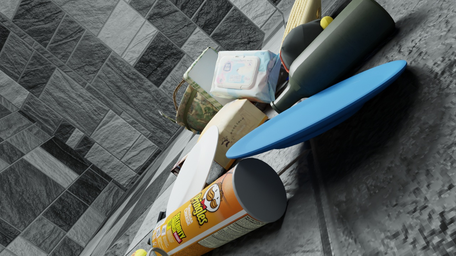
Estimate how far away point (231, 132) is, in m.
0.724
